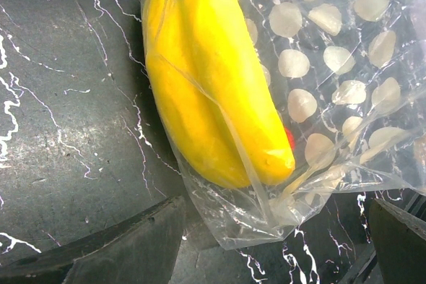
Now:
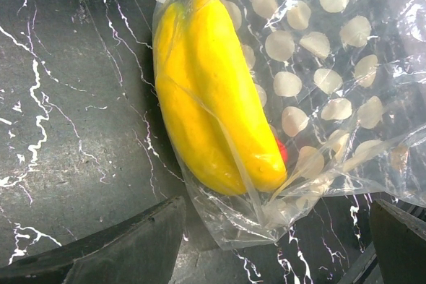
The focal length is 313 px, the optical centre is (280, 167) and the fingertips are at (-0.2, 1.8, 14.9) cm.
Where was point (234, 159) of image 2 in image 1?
[237, 150]
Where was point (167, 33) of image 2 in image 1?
[158, 3]
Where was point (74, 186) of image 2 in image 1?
[53, 184]
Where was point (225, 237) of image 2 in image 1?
[227, 236]
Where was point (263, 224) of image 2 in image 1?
[272, 224]
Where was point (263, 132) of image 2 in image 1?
[270, 120]
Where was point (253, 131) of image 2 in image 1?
[260, 119]
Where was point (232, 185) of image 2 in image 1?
[235, 179]
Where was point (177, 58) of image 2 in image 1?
[171, 33]
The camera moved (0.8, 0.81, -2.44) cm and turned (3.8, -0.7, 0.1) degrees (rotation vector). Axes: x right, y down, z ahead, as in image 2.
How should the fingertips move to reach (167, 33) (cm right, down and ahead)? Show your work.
Match in image 1: (158, 3)
Lens distortion: small
Without the rotation = (158, 3) rotated by (-3.8, 0.7, -0.1) degrees = (166, 29)
Shift in y = 29 - 33 = -4 px, too small to triangulate
Depth by eye: about 21.0 cm
Right of the camera: about -7.7 cm
Down from the camera: about -9.1 cm
Offset = (right, down, depth) - fingertips = (-7.7, -9.1, 21.0) - (-0.2, 1.8, 14.9) = (-7.5, -10.9, 6.1) cm
If I closed now, would that point be between the fingertips? no
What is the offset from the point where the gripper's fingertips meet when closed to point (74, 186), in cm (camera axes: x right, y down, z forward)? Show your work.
Match in image 1: (53, 184)
Lens distortion: small
Without the rotation = (53, 184) rotated by (-3.8, 0.7, -0.1) degrees = (58, 205)
Shift in y = 205 - 186 = 19 px
Pixels from centre = 205 - 167 = 38 px
Depth = (focal length * move down - pixels from centre * move ahead) / shift = (313 * 0.81 - 38 * (-2.44)) / 19 = (253.53 - (-92.72)) / 19 = 346.25 / 19 = 18.2 cm
Right of the camera: about -12.2 cm
Down from the camera: about 1.1 cm
Offset = (right, down, depth) - fingertips = (-12.2, 1.1, 18.2) - (-0.2, 1.8, 14.9) = (-12.0, -0.7, 3.3) cm
If I closed now, would that point be between the fingertips? no
